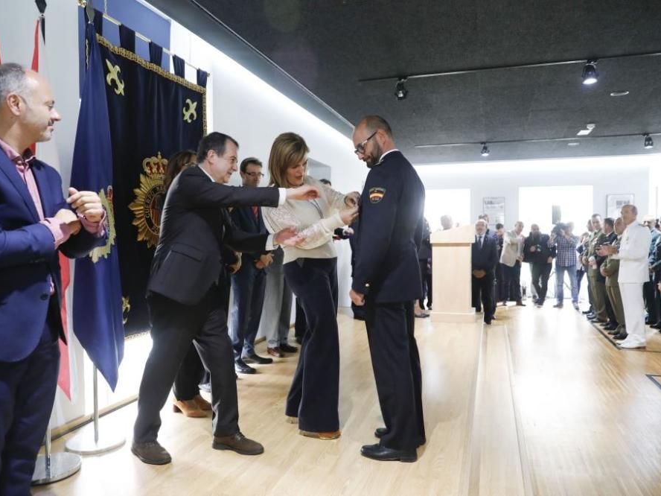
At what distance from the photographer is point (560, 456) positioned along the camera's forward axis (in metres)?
2.98

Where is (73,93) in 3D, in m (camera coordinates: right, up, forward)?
(-1.58, 0.95, 2.95)

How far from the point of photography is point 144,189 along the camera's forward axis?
3.27 m

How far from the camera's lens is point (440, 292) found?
711 centimetres

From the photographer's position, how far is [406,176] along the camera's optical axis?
2.37 meters

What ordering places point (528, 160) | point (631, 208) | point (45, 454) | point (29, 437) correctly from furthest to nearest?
point (528, 160) → point (631, 208) → point (45, 454) → point (29, 437)

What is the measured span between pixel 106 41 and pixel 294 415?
102 inches

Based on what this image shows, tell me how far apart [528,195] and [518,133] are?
3941mm

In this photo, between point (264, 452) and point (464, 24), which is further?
point (464, 24)

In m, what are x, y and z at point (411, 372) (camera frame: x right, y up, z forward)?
(0.41, -0.63, 2.39)

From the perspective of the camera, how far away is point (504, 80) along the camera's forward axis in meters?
5.53

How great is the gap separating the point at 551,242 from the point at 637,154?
3345 mm

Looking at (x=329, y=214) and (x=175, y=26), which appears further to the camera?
(x=175, y=26)

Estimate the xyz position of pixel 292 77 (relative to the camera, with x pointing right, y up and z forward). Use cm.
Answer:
(-44, 195, 544)

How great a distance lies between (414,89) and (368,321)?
4.27 m

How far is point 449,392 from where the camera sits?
3556 millimetres

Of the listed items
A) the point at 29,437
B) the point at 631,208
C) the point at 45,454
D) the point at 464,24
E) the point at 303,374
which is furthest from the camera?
the point at 631,208

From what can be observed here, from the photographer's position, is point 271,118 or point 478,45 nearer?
point 478,45

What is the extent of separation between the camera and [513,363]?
514 centimetres

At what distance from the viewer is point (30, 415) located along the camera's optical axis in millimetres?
1497

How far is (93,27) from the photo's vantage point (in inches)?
105

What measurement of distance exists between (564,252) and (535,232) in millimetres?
658

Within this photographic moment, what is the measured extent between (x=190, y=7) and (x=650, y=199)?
1143 centimetres
